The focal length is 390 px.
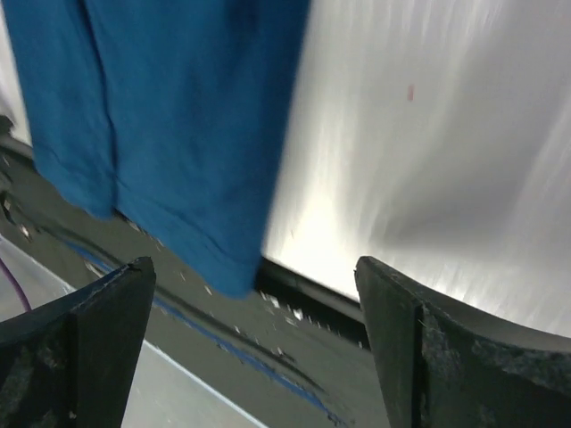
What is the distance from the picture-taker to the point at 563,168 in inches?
4.43

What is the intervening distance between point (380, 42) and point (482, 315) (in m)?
0.084

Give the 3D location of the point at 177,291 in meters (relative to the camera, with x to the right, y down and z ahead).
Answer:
(-0.074, 0.052, 0.257)

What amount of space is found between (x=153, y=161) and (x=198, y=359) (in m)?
0.158

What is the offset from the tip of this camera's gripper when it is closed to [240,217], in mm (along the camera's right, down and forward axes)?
(-10, -19, 33)

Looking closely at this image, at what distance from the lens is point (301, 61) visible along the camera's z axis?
13.9cm

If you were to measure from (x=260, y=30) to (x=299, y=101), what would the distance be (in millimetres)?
29

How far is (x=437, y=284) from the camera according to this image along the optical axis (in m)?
0.150

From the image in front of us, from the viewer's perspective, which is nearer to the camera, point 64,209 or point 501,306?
point 501,306

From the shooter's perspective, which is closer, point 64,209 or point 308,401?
point 308,401

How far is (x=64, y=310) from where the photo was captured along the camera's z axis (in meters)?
0.087

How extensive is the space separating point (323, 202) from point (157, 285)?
16.2cm

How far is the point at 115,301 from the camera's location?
4.19 inches

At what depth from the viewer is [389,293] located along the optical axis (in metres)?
0.117

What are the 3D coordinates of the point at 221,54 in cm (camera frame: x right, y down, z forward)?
(-2.5, -6.3, 15.1)

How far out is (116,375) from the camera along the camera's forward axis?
108 mm

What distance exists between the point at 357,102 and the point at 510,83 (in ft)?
0.147

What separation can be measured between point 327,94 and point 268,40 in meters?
0.029

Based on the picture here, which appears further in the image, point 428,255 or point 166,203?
point 166,203

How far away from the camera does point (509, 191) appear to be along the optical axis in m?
0.122

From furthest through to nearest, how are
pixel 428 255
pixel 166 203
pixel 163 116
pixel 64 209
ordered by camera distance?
pixel 64 209
pixel 166 203
pixel 163 116
pixel 428 255

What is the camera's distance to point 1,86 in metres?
0.266

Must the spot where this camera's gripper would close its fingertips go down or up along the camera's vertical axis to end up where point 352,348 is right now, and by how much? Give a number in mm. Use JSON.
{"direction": "down", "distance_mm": 45}

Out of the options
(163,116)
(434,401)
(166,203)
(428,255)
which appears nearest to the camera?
(434,401)

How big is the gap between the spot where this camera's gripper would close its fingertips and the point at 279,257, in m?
0.042

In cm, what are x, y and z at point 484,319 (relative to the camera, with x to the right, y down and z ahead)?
(4.4, 2.3, 8.8)

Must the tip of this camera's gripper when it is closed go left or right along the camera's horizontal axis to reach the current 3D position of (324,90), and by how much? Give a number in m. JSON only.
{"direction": "right", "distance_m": 0.026}
